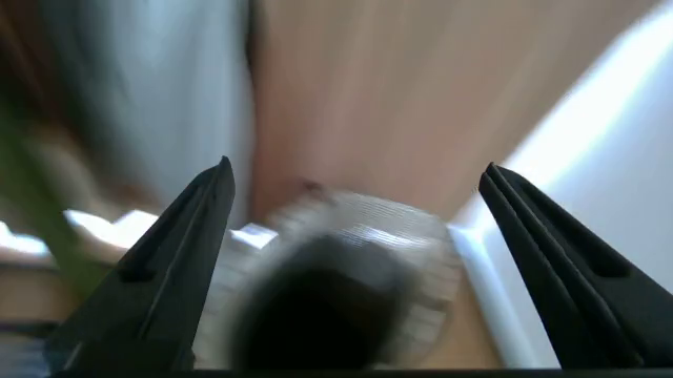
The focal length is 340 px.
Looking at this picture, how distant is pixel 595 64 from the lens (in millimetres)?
748
